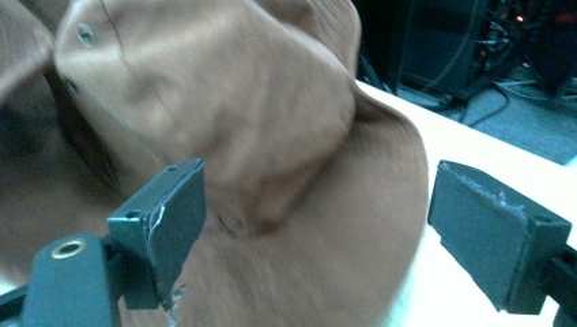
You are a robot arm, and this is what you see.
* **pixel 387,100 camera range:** 52.1 cm.
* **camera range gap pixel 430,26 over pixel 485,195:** 137.7 cm.
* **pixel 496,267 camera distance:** 7.2 cm.
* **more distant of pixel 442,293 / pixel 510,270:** Pixel 442,293.
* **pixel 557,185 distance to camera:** 33.5 cm.
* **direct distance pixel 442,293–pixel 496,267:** 22.5 cm.
